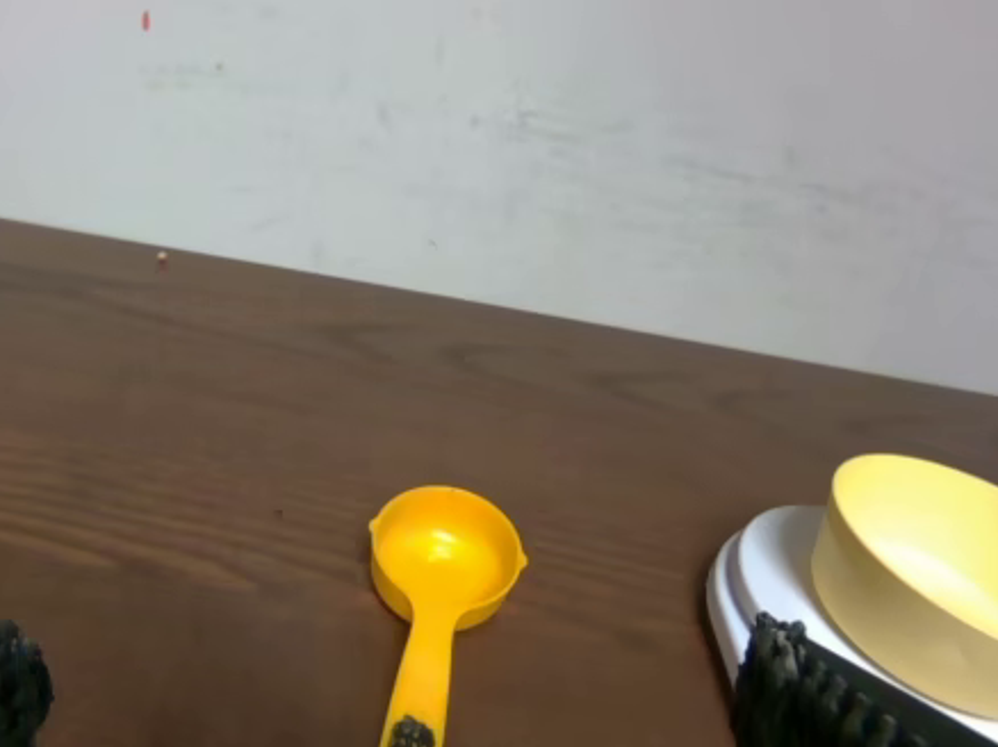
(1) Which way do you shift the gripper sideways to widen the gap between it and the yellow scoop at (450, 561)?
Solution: left
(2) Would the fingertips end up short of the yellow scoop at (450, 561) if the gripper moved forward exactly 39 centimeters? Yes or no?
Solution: no
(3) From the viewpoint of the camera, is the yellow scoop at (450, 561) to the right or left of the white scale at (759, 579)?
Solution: left
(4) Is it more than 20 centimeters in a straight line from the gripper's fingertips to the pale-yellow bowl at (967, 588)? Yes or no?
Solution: yes
